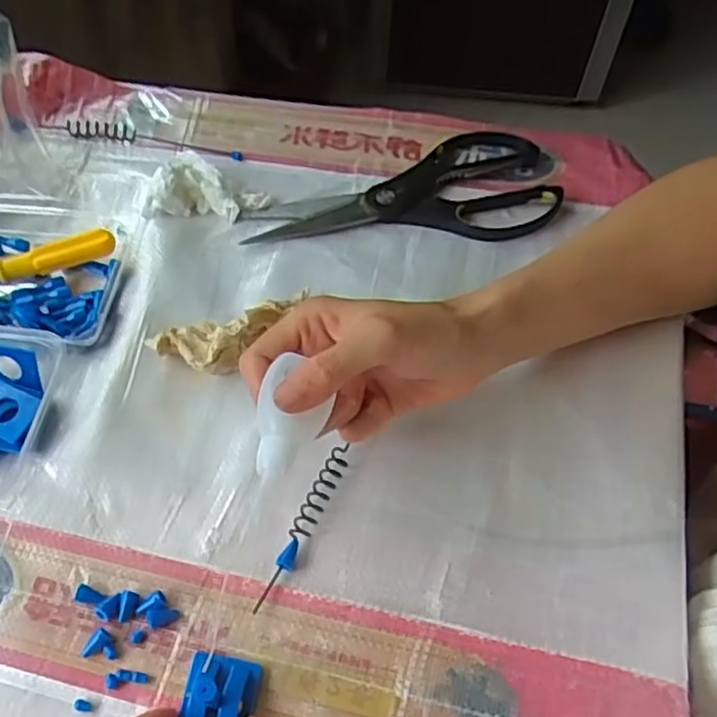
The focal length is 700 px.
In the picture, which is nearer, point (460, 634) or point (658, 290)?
point (460, 634)

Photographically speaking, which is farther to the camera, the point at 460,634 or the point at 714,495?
the point at 714,495

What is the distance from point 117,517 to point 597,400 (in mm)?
291

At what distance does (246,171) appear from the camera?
22.03 inches

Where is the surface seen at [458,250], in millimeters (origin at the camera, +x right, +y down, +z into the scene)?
(67, -73, 514)

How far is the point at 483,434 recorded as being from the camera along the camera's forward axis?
16.70 inches

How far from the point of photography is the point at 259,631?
34.3 cm

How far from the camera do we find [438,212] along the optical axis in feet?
1.729

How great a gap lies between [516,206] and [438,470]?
0.741 feet

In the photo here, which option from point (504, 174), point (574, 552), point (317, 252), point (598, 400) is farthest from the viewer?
point (504, 174)

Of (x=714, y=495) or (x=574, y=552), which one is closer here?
(x=574, y=552)

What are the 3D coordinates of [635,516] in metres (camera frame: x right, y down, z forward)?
(0.145, 0.085, 0.391)

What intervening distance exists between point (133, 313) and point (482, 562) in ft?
0.901

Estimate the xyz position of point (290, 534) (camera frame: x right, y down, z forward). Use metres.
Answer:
(-0.037, 0.095, 0.370)

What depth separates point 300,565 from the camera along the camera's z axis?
366 mm

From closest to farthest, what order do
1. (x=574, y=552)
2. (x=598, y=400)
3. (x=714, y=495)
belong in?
(x=574, y=552) < (x=598, y=400) < (x=714, y=495)

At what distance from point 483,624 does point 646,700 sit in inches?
3.09

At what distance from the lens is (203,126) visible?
1.937ft

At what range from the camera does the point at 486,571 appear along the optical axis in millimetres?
368

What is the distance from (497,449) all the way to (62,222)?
0.343 meters

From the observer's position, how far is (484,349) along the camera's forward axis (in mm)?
376

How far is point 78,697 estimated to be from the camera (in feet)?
1.043

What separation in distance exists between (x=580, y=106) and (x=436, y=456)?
193.1cm
